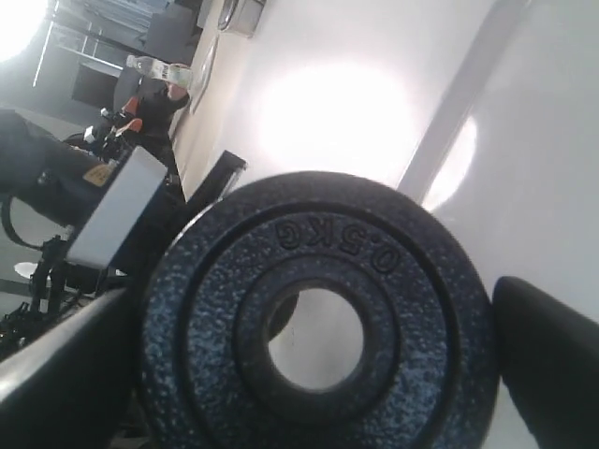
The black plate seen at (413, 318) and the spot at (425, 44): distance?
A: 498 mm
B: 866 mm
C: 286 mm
C

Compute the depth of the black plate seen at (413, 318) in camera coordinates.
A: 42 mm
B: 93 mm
B

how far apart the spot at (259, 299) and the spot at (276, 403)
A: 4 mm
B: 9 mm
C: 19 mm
C

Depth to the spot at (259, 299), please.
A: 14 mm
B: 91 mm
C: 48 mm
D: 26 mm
B

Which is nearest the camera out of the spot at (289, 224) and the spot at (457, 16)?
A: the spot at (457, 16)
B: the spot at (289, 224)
B

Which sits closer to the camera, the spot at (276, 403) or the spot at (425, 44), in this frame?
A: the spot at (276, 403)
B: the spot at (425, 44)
A

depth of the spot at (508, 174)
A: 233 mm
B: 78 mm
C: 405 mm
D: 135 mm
A

